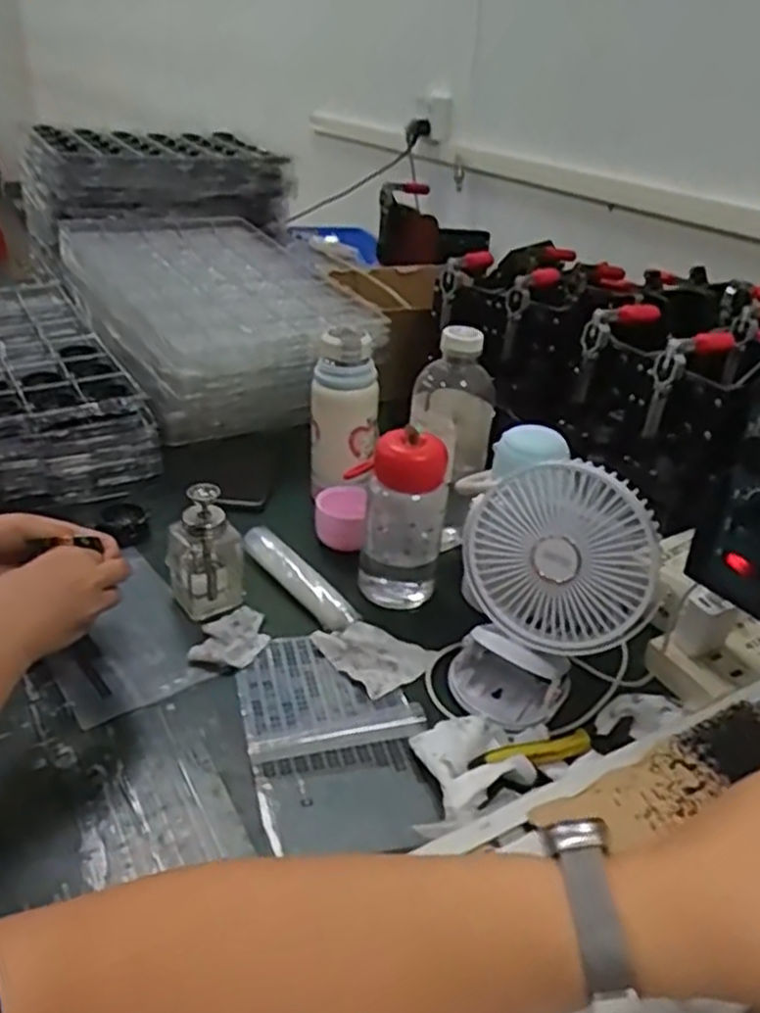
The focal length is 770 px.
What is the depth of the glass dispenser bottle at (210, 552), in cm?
70.1
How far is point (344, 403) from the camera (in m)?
0.81
